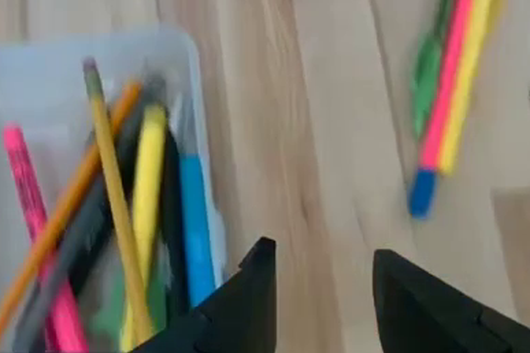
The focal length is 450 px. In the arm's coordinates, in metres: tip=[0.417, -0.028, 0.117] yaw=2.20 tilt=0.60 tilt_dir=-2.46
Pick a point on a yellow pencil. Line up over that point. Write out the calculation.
Yellow pencil: pixel (136, 293)
Where the gripper would land: (320, 292)
Error right in the image ≈ -0.084 m
Error up in the image ≈ 0.000 m
Image right, in the arm's axes = (cos(yaw), sin(yaw)) = (cos(2.20), sin(2.20)) = (-0.589, 0.808)
Image up, in the arm's axes = (-sin(yaw), cos(yaw)) = (-0.808, -0.589)
Move = error right × image right + error up × image up = -0.084 × (-0.589, 0.808) + 0.000 × (-0.808, -0.589) = (0.049, -0.068) m
Goal = tip + move = (0.417, -0.028) + (0.049, -0.068) = (0.466, -0.096) m
Distance to move = √(0.049² + (-0.068)²) = 0.084 m
Already lined up (within 0.02 m)? 0.084 ≥ 0.02, so no
